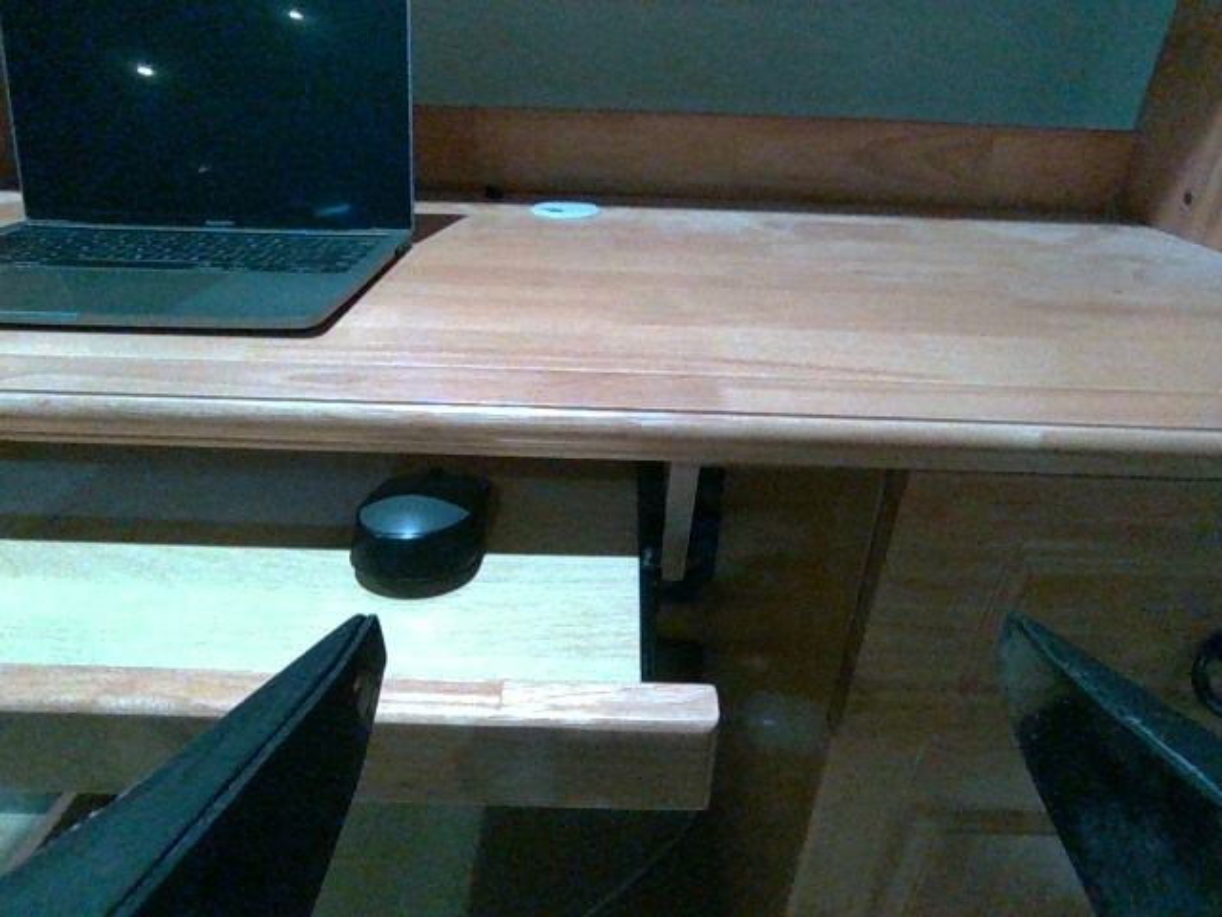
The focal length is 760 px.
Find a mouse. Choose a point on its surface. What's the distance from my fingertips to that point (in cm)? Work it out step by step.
Where the fingertips would meet: at (671, 638), depth: about 10.0 cm
Mouse: at (422, 526), depth: about 33.7 cm
Ahead = object depth - fingertip depth = 33.7 - 10.0 = 23.7 cm
Right of the fingertips: about -9.2 cm
Down from the fingertips: about 0.3 cm
Distance = sqrt(ahead^2 + right^2 + down^2) = sqrt(23.7^2 + (-9.2)^2 + 0.3^2) = 25.4 cm
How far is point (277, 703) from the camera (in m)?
0.08
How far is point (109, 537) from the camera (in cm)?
37.1
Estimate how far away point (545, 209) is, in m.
0.70
